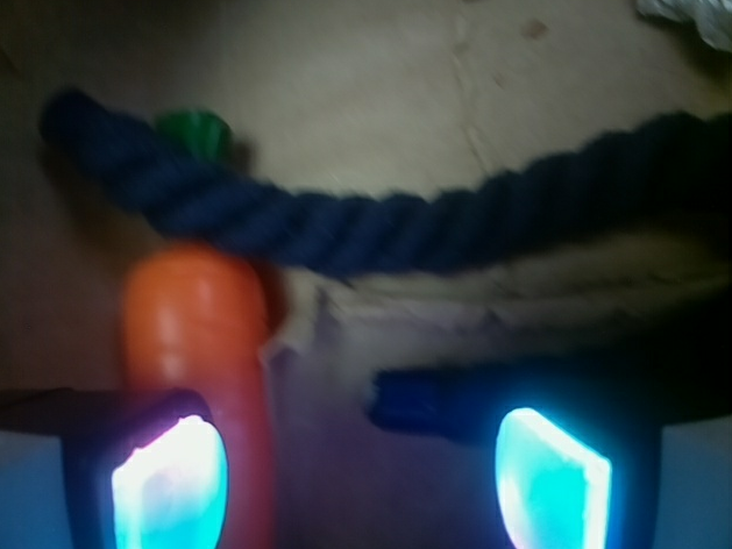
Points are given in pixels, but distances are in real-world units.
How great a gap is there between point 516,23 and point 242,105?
0.086 meters

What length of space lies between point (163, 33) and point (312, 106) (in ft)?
0.211

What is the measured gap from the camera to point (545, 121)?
4.09 inches

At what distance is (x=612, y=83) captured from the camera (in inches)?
3.92

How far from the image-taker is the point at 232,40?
0.407 ft

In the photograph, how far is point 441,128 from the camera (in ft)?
0.365

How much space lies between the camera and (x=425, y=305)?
113 mm

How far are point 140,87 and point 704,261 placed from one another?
0.181m

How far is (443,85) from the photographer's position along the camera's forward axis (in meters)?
0.110

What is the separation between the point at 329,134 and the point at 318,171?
0.012 m

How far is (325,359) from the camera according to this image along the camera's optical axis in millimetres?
118

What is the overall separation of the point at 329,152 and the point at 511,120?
0.053 m

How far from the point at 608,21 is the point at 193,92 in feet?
0.421

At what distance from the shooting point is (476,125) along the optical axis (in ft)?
0.357

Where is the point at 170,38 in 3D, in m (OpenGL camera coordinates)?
(-0.069, 0.083, -0.127)

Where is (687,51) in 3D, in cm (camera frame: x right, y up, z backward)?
(8.6, 6.0, -9.4)

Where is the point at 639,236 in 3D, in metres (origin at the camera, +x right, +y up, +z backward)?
(0.071, 0.010, -0.098)

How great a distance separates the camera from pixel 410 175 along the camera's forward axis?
0.114m
